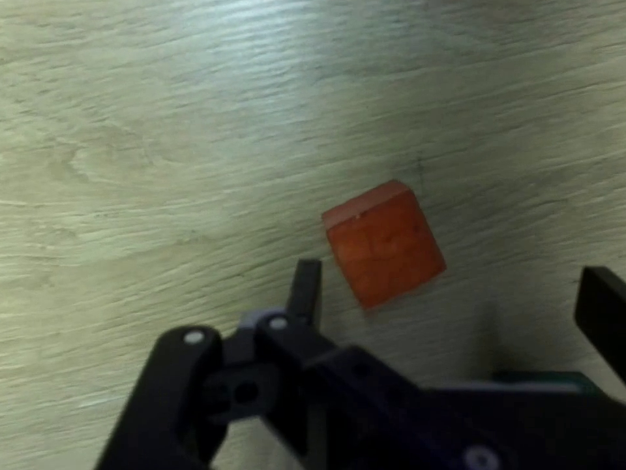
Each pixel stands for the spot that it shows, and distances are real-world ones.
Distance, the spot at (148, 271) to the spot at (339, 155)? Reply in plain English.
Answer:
Roughly 106 mm.
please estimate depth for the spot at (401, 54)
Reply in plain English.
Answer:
Its depth is about 216 mm.
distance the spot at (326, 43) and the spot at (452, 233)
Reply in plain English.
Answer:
Around 107 mm.
